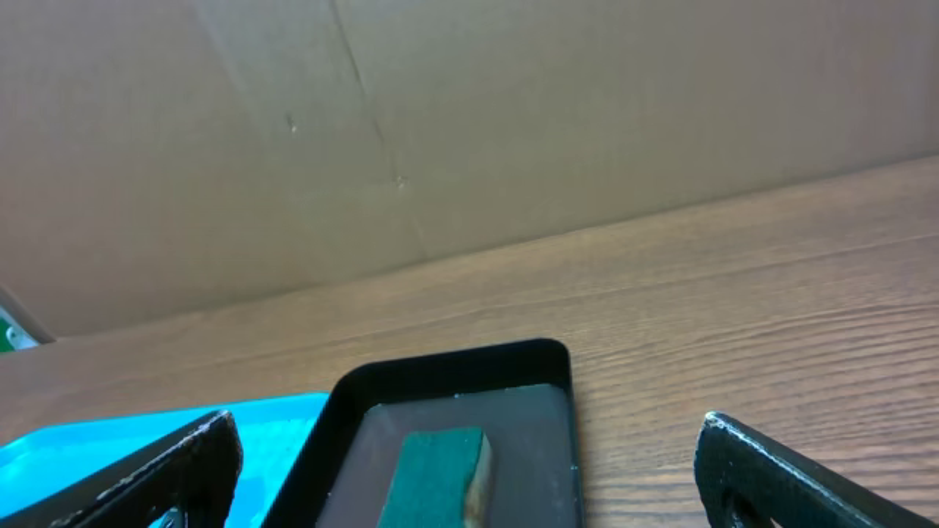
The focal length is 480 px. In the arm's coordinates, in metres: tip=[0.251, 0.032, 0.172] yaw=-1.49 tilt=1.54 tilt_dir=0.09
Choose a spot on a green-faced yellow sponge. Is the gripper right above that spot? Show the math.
Green-faced yellow sponge: pixel (437, 493)
Where the gripper would land: below the image
Offset right in the image ≈ -0.060 m
Offset up in the image ≈ 0.113 m
Image right, in the arm's axes = (cos(yaw), sin(yaw)) = (cos(-1.49), sin(-1.49)) = (0.081, -0.997)
Image up, in the arm's axes = (-sin(yaw), cos(yaw)) = (0.997, 0.081)
Move = offset right · image right + offset up · image up = -0.060 · (0.081, -0.997) + 0.113 · (0.997, 0.081) = (0.108, 0.069) m
New position = tip + move = (0.251, 0.032) + (0.108, 0.069) = (0.359, 0.101) m
Distance to move = √(0.108² + 0.069²) = 0.128 m
Lined up (within 0.02 m)? 0.128 ≥ 0.02, so no
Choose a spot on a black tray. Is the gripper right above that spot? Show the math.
Black tray: pixel (523, 364)
Where the gripper would land: below the image
Offset right in the image ≈ -0.003 m
Offset up in the image ≈ 0.227 m
Image right, in the arm's axes = (cos(yaw), sin(yaw)) = (cos(-1.49), sin(-1.49)) = (0.081, -0.997)
Image up, in the arm's axes = (-sin(yaw), cos(yaw)) = (0.997, 0.081)
Move = offset right · image right + offset up · image up = -0.003 · (0.081, -0.997) + 0.227 · (0.997, 0.081) = (0.226, 0.021) m
New position = tip + move = (0.251, 0.032) + (0.226, 0.021) = (0.477, 0.053) m
Distance to move = √(0.226² + 0.021²) = 0.227 m
Lined up (within 0.02 m)? 0.227 ≥ 0.02, so no
